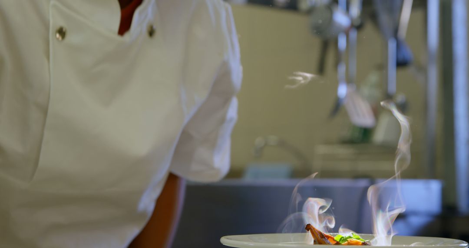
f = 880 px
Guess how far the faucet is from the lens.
3.492 metres
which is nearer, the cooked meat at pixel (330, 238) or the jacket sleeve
the cooked meat
